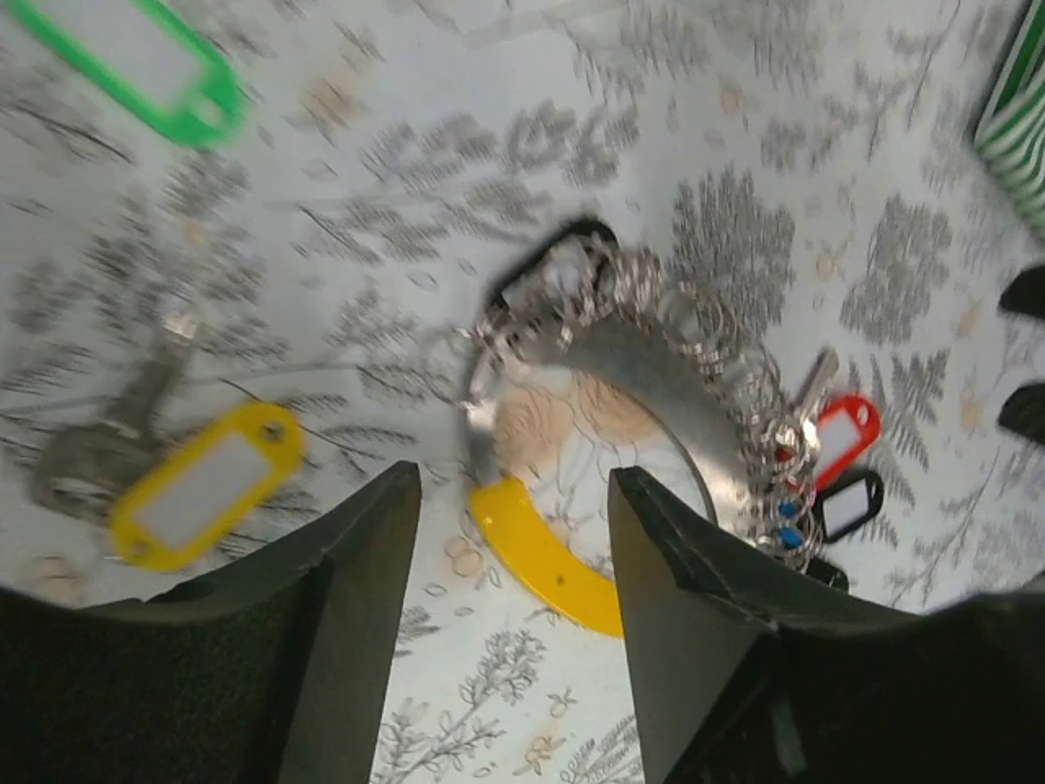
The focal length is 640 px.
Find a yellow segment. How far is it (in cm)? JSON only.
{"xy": [528, 547], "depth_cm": 19.0}
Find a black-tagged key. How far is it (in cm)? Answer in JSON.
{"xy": [846, 505], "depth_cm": 25.1}
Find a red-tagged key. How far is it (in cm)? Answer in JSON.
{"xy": [851, 423], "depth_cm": 24.6}
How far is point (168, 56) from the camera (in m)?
0.137
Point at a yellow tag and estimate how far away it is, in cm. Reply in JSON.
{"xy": [180, 510], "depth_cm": 15.2}
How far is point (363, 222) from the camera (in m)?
0.163
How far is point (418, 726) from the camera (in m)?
0.187
